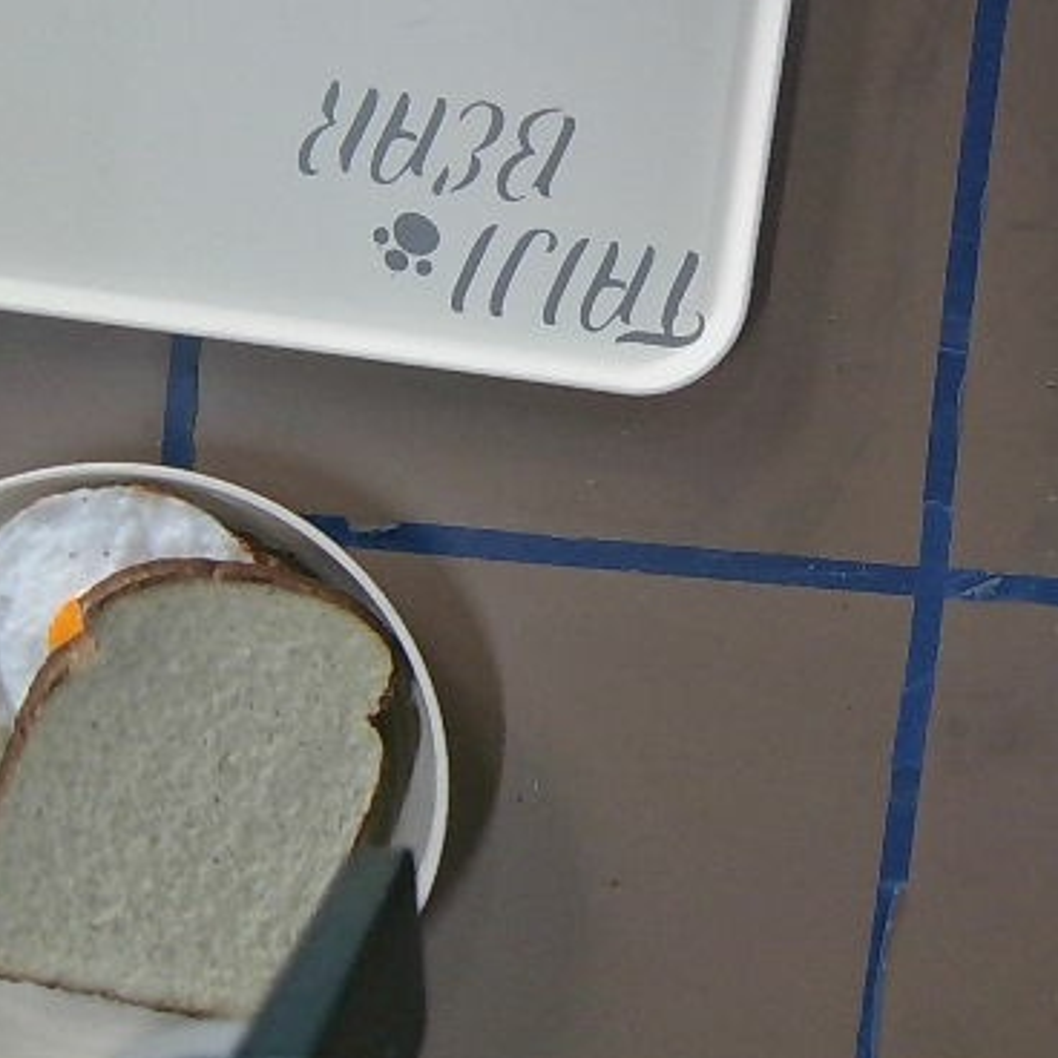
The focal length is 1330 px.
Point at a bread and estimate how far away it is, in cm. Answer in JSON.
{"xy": [185, 789], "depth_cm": 40.6}
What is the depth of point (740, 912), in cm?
44.4
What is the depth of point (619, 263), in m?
0.43
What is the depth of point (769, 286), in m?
0.43
